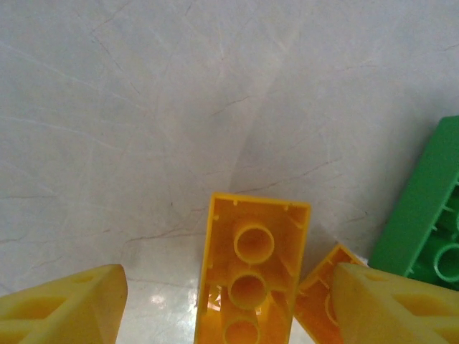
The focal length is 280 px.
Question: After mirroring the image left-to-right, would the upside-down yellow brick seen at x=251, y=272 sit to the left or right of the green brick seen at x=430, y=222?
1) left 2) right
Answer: 2

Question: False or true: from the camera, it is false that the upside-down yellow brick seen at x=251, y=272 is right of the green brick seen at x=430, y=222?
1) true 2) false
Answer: 1

